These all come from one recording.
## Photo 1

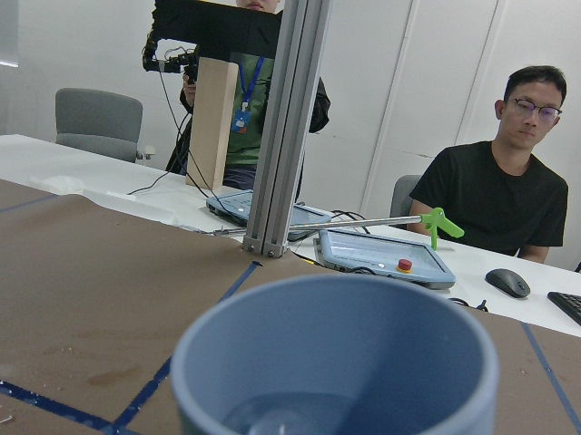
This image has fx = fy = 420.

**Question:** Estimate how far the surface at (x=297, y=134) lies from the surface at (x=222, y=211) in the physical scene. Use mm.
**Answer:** about 538 millimetres

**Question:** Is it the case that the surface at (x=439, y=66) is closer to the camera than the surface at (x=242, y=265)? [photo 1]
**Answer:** no

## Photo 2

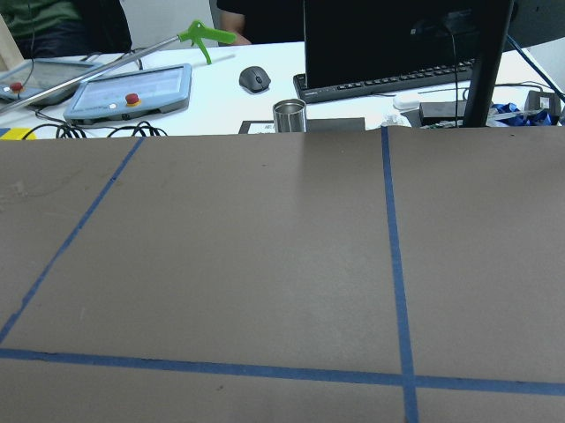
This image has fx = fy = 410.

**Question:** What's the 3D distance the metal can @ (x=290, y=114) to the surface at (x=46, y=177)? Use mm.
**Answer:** about 383 millimetres

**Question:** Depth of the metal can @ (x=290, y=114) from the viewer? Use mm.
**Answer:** about 668 millimetres

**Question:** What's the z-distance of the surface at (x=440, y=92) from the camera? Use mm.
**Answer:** about 897 millimetres

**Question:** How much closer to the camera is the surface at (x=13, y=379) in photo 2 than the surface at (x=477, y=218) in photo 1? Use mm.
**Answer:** 1062 millimetres

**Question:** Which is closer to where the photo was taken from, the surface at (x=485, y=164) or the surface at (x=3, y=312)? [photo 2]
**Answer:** the surface at (x=3, y=312)

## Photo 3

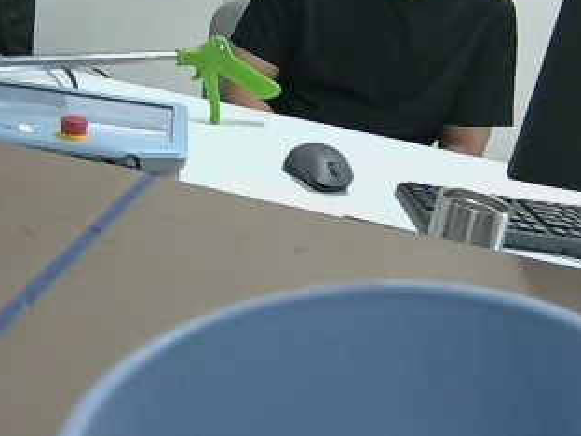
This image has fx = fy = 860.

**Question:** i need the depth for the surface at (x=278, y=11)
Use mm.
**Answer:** about 1479 millimetres

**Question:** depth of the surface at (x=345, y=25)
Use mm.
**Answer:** about 1457 millimetres

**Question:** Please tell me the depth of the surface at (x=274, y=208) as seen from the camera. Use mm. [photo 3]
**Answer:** about 632 millimetres

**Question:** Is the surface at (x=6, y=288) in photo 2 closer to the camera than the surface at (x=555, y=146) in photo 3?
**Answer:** yes

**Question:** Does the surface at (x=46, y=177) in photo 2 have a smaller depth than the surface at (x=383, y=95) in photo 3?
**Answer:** yes

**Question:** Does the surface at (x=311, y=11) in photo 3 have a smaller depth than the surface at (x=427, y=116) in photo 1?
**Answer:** yes

